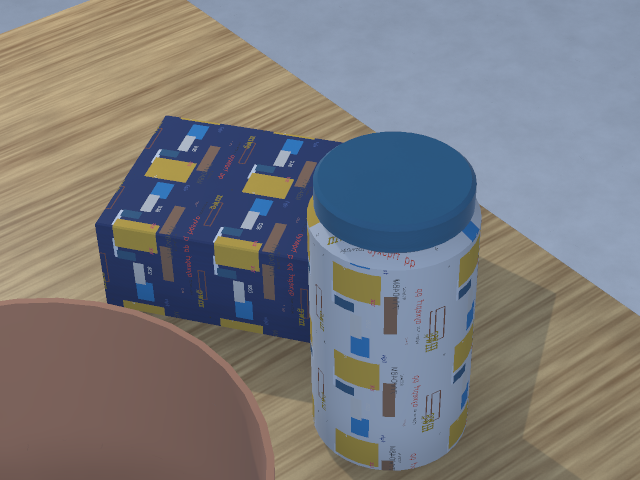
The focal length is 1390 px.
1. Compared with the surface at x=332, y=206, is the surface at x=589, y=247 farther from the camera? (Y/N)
Y
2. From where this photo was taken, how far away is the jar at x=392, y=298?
Estimated at 58 centimetres.
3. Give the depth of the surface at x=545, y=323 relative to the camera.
Depth: 73 centimetres.
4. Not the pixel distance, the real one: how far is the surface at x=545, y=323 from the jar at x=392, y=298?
My estimate is 18 centimetres.
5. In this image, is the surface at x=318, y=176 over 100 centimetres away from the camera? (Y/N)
N
